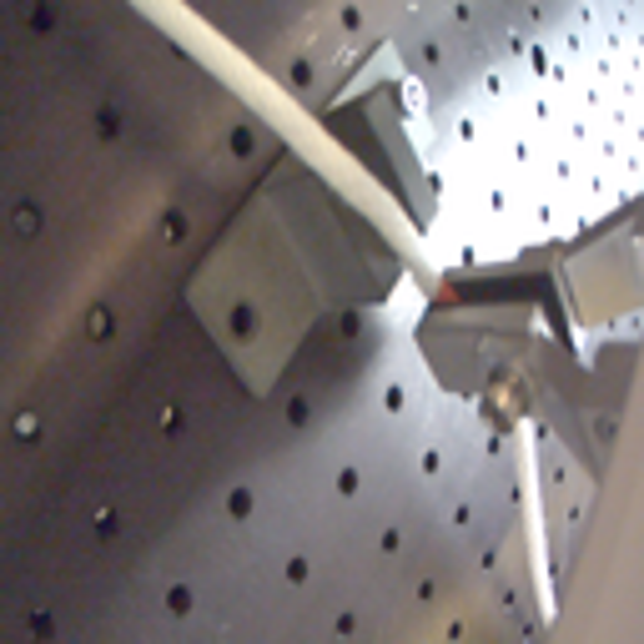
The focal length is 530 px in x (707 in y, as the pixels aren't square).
The z-distance from the camera to point (118, 319) is 11 centimetres.
Comparing point (203, 108) with point (616, 72), the object at greater depth is point (616, 72).
The direct distance between point (299, 530) and point (249, 32) works out to 10 centimetres.
The additional distance from the camera to point (445, 601), beyond point (349, 581), is 3 centimetres.
From the lens, point (249, 32) is about 13 centimetres away.
The estimated depth of point (299, 530) from the camera is 14 centimetres.
